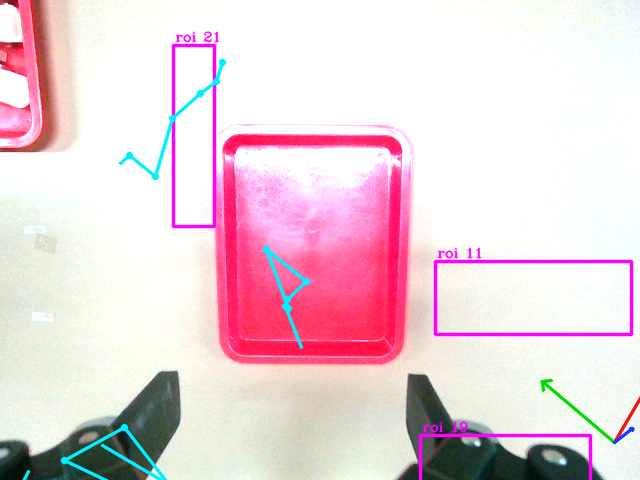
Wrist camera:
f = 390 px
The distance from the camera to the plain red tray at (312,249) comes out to 557 millimeters.
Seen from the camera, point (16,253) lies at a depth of 560 millimeters.
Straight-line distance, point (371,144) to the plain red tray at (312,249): 168 millimeters.
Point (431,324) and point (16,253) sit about 619 millimeters from each other.
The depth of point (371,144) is 530 millimeters.
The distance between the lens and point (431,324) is 575 millimeters.
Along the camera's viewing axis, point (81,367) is 587 millimeters out.
